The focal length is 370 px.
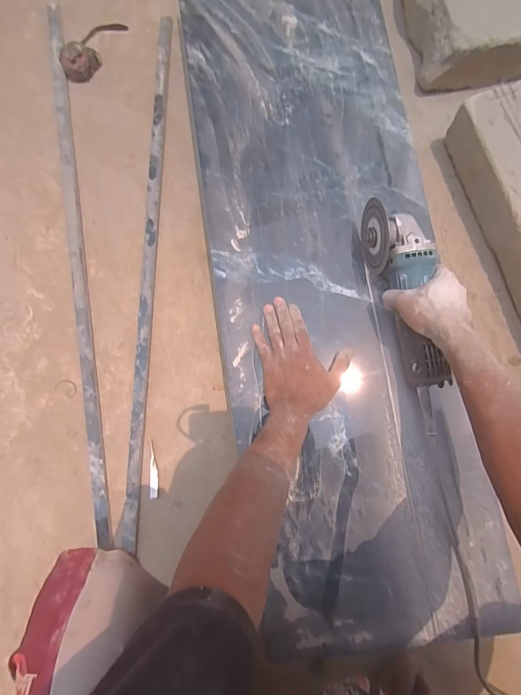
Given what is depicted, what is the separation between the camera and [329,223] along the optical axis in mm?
604

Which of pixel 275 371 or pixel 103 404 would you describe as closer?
pixel 275 371

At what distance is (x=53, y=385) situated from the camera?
71.0 cm

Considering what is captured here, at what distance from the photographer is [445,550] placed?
527 millimetres

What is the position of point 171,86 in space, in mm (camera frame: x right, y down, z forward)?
(-186, -543, 778)

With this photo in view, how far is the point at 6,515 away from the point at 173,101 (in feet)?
2.843

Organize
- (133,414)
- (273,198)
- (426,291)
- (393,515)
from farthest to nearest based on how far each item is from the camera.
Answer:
1. (133,414)
2. (273,198)
3. (393,515)
4. (426,291)

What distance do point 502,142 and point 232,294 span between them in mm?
506

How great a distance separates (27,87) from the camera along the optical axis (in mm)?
796

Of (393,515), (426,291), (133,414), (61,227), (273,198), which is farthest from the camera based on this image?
(61,227)

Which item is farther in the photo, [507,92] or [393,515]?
[507,92]

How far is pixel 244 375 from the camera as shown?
57.5 centimetres

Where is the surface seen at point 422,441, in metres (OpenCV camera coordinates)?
(0.235, 0.137, 0.543)

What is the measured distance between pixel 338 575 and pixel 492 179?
0.669m

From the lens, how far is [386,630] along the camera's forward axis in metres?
0.514

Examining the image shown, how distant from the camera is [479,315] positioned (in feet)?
2.230

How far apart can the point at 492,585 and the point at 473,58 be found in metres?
0.862

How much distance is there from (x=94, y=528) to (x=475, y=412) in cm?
63.2

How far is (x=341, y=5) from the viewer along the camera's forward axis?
661 millimetres

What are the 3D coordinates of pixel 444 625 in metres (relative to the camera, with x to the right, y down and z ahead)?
(0.253, 0.382, 0.513)

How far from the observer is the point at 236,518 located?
33.4 cm

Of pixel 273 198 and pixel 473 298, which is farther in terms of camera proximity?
pixel 473 298

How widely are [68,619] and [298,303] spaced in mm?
457
